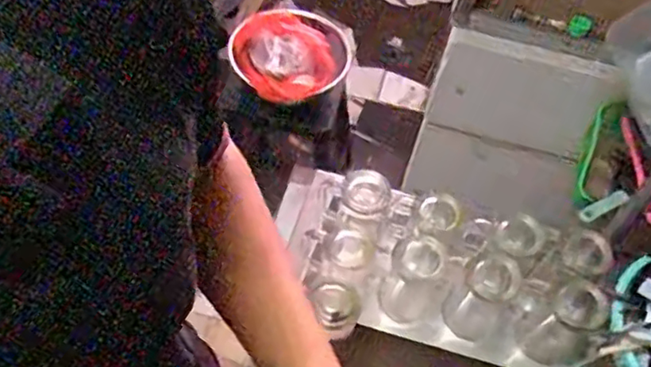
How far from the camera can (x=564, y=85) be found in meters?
0.98

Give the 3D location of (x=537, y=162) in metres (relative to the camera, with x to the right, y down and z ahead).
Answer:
(0.384, -0.038, 1.102)

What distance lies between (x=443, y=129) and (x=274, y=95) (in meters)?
0.49

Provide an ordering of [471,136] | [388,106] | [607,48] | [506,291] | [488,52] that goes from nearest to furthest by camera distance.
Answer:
[506,291]
[607,48]
[488,52]
[471,136]
[388,106]

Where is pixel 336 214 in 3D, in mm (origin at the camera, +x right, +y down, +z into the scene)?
(16, 47, 927)

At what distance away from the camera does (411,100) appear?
2.50 m

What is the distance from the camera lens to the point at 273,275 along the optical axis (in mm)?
474

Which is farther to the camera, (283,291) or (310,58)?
(310,58)

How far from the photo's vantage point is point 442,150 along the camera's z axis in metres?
1.20

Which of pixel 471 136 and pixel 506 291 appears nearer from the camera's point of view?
pixel 506 291

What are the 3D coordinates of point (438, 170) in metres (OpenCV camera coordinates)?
(0.226, -0.026, 1.219)

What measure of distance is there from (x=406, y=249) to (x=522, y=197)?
0.42 m

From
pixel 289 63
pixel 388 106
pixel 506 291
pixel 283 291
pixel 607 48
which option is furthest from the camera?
pixel 388 106

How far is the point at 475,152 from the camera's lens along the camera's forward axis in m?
1.18

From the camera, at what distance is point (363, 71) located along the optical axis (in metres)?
2.56

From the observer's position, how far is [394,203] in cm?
86.8

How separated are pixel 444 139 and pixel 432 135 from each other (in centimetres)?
2.6

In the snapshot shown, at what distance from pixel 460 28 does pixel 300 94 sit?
0.55m

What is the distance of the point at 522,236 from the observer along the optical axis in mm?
842

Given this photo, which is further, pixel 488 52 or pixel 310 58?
pixel 310 58

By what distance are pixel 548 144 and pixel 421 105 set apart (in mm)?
1444

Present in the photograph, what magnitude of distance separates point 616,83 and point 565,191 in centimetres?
24.9

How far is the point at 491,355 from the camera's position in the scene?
90.1 centimetres
